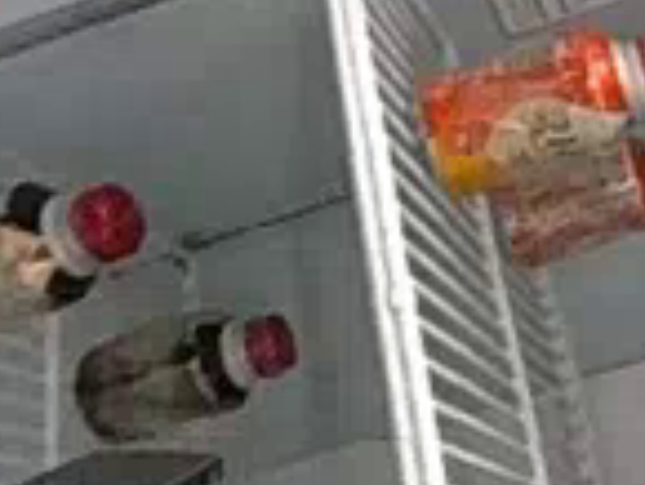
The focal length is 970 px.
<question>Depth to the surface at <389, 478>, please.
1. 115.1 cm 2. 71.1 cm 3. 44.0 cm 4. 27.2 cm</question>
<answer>2. 71.1 cm</answer>
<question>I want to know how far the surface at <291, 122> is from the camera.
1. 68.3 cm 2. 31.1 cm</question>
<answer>1. 68.3 cm</answer>
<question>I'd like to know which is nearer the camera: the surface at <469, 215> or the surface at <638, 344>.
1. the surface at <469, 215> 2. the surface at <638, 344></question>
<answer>1. the surface at <469, 215></answer>
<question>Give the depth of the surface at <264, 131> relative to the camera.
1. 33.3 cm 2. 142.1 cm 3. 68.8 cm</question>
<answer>3. 68.8 cm</answer>
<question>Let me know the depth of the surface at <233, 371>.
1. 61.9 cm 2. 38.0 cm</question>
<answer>1. 61.9 cm</answer>
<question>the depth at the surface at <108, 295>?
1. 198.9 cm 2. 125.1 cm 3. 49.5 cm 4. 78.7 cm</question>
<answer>4. 78.7 cm</answer>
